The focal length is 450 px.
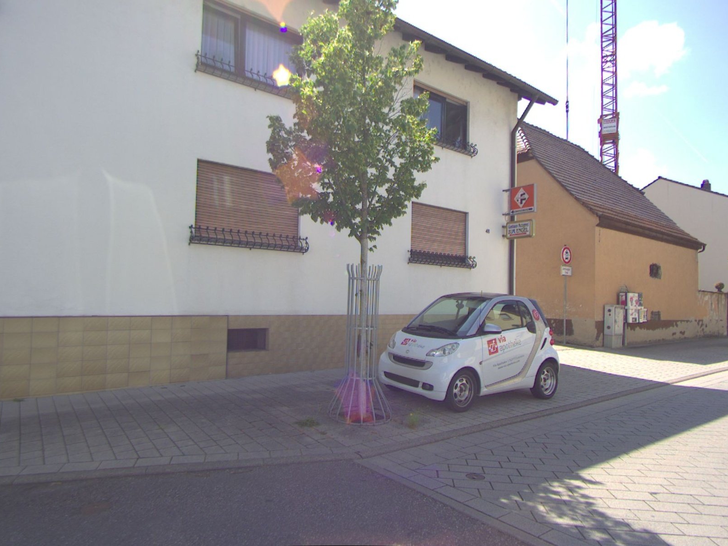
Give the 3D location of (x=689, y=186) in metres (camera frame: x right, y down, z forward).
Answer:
(21.34, -5.43, 30.48)

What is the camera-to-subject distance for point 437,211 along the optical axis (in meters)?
11.0

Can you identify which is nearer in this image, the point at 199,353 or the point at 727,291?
the point at 199,353

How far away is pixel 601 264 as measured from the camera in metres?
16.0

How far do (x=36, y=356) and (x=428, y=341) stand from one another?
5311mm

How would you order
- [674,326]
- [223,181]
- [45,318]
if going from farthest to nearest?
[674,326] > [223,181] > [45,318]

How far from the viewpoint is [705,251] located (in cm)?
2958

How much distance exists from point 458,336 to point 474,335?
300 mm

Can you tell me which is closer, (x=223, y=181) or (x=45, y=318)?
(x=45, y=318)

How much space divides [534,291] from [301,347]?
1149 centimetres

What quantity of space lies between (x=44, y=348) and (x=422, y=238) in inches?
302

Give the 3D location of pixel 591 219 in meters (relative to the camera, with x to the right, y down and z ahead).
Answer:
(7.66, -1.73, 15.53)

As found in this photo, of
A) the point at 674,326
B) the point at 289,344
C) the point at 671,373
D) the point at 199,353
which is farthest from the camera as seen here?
the point at 674,326

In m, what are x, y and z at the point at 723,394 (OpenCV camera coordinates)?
(5.90, 1.92, 7.63)

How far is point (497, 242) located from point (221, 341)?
794 centimetres

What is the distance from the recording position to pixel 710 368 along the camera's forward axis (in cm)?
1099

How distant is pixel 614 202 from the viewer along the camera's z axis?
1855 cm

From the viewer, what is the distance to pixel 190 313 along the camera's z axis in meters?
7.09

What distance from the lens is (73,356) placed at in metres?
6.11

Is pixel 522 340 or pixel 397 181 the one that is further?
pixel 522 340

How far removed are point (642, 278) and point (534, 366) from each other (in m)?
13.8

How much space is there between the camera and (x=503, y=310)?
7.23 m

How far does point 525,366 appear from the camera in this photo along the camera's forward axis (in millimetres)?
6832
